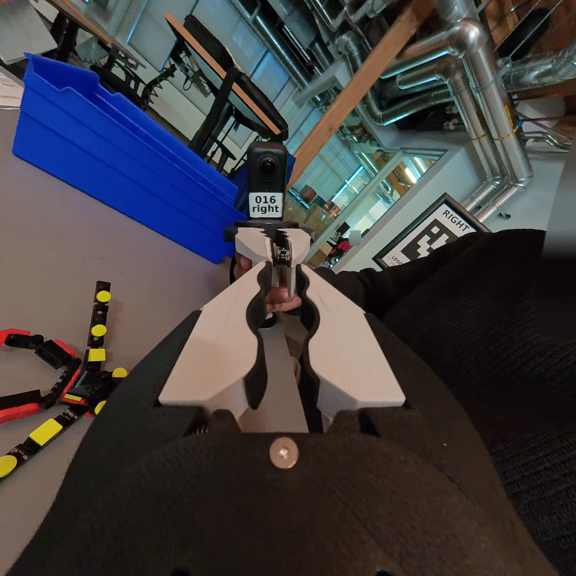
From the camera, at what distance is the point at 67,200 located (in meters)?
0.278

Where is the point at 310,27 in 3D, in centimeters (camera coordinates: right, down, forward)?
(37.3, -424.3, 393.1)

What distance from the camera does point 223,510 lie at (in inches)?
1.67

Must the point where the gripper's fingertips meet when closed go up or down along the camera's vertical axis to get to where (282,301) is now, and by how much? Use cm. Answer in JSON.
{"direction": "down", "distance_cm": 3.0}

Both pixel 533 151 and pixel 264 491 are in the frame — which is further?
pixel 533 151

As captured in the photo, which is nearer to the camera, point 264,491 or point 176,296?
point 264,491

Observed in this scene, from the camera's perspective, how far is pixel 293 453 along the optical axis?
5.2 cm

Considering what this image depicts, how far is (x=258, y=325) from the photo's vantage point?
0.334 ft

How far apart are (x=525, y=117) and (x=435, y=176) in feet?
2.765

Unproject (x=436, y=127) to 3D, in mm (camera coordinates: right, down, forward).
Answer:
(1954, -2112, 3189)

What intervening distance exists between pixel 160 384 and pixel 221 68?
1688 millimetres

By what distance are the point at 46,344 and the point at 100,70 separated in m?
3.697

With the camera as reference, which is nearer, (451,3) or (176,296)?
(176,296)

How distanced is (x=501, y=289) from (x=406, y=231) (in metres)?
0.615

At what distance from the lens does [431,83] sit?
2515mm

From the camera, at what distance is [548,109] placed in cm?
234.5

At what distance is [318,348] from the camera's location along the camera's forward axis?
0.079 meters

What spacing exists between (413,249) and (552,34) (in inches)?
119.83

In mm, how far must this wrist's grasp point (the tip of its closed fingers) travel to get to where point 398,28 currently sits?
3330

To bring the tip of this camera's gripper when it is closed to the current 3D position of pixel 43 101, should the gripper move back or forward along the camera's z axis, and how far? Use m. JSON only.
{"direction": "forward", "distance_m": 0.095}

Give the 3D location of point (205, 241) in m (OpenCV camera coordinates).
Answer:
(-0.133, -0.075, 0.390)

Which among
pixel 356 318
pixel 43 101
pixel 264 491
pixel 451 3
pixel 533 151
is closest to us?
pixel 264 491

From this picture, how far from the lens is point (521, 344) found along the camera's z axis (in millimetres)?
233

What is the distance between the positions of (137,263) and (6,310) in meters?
0.130

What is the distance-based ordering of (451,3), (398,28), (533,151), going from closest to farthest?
(451,3), (398,28), (533,151)

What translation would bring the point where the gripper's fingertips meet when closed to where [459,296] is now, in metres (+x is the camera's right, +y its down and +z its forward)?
(0.226, 0.025, 0.166)

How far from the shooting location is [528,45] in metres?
2.154
